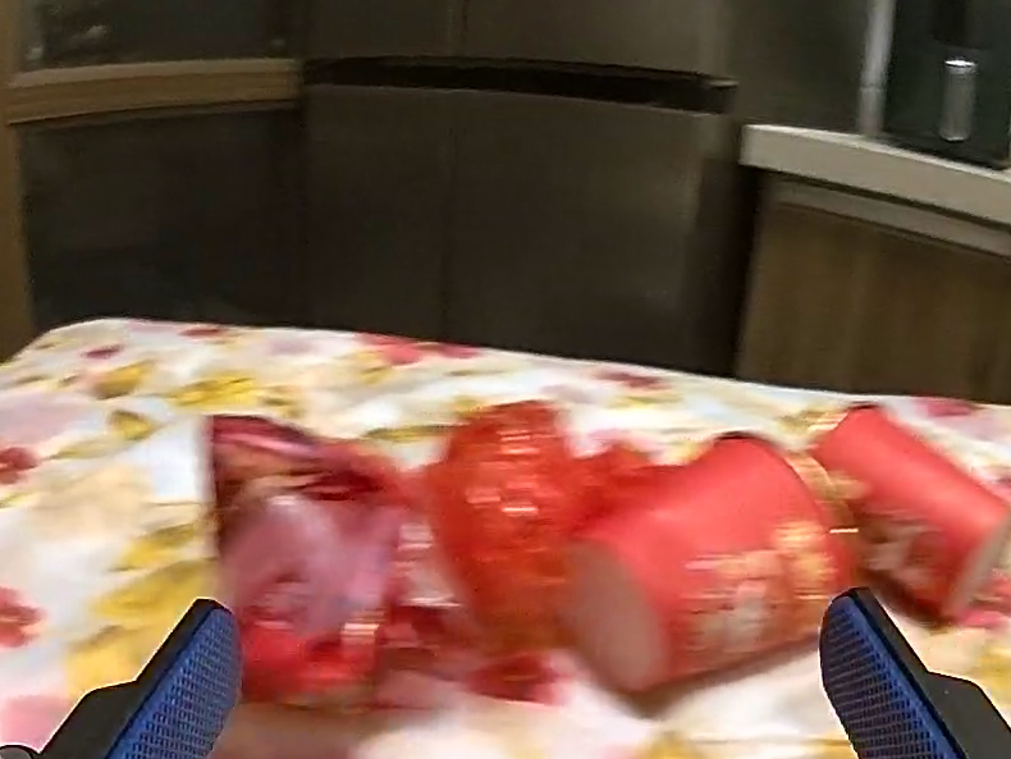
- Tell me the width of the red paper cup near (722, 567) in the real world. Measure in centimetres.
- 6.2 cm
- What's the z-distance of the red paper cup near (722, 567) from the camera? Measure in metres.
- 0.221 m
